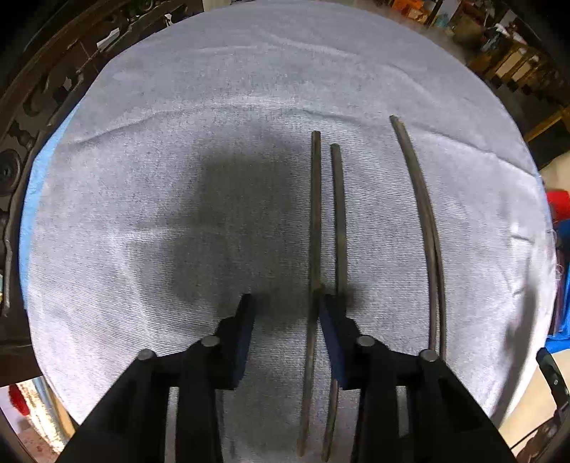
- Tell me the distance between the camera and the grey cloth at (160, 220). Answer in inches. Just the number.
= 5.4
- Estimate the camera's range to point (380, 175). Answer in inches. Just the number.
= 6.2
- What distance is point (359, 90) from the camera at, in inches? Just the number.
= 6.8
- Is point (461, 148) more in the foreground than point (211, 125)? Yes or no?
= No
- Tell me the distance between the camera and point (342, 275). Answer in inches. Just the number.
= 5.5
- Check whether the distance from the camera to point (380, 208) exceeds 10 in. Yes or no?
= No
